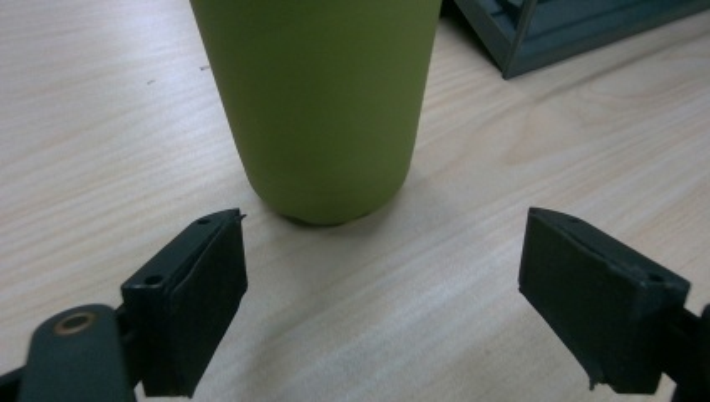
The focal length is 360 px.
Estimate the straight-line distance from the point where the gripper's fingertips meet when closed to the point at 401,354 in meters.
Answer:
0.04

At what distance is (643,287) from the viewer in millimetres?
62

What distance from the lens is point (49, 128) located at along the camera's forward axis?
7.12 inches

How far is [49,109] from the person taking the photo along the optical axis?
0.624 feet

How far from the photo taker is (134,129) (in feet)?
0.59

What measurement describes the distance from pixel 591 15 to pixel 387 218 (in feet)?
0.66

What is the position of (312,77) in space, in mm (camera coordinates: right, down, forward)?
(-11, -30, 90)

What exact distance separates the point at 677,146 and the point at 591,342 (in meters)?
0.16

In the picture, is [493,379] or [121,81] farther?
[121,81]

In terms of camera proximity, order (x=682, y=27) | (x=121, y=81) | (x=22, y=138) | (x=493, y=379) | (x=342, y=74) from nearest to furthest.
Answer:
(x=342, y=74) < (x=493, y=379) < (x=22, y=138) < (x=121, y=81) < (x=682, y=27)

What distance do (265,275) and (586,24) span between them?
0.24 m

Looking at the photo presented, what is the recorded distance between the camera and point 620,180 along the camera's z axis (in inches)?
6.43

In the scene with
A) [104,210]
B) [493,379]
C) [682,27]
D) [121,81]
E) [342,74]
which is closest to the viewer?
[342,74]

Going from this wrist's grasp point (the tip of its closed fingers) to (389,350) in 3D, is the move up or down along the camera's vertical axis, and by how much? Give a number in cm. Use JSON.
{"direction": "down", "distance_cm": 4.1}

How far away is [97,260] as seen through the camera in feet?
0.44

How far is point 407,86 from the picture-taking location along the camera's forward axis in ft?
0.34

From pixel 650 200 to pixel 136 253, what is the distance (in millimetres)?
213

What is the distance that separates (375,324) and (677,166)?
16.2 centimetres

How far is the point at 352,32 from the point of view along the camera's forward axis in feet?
0.27

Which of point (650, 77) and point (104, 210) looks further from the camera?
point (650, 77)

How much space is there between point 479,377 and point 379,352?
0.03m

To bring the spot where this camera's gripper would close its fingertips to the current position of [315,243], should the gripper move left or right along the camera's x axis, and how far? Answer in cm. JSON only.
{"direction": "left", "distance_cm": 2.5}

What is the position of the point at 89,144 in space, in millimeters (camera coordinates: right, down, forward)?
(-128, -27, 174)

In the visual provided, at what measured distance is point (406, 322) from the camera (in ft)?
0.40

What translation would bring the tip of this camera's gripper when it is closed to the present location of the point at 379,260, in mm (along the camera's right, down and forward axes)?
(-1, 15, 23)

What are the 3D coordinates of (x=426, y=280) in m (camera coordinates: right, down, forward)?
(0.026, 0.029, 0.132)

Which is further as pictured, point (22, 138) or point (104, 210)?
point (22, 138)
